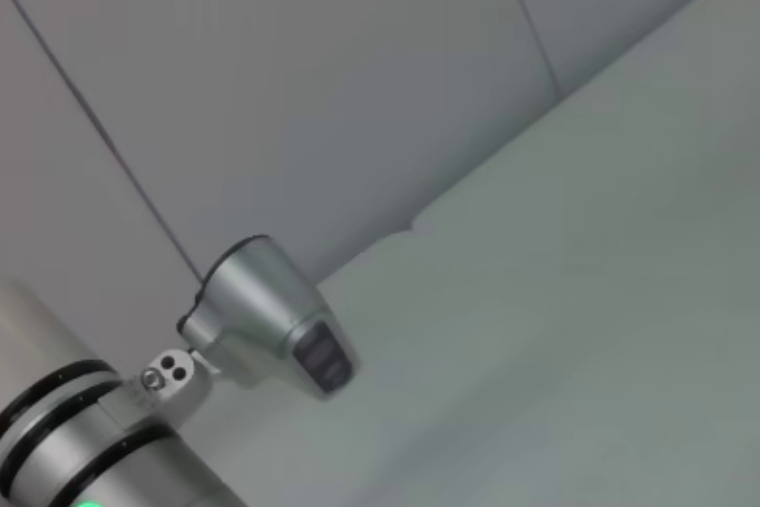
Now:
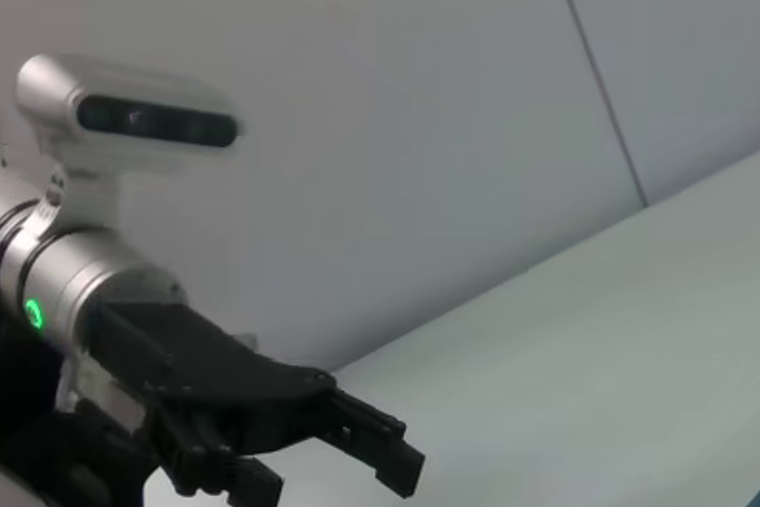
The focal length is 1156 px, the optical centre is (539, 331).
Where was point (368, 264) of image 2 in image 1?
out of view
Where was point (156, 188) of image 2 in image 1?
out of view
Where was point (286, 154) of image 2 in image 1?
out of view
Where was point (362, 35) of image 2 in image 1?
out of view
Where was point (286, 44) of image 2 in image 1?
out of view
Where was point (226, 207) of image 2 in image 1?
out of view
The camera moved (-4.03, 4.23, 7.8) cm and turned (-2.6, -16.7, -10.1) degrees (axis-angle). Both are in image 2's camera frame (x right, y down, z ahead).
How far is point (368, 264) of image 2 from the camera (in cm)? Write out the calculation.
Same point in image 1: out of view, so can't triangulate
Depth by eye ≈ 84.5 cm
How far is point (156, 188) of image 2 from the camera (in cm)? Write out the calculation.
Same point in image 1: out of view, so can't triangulate
Depth by eye ≈ 78.2 cm
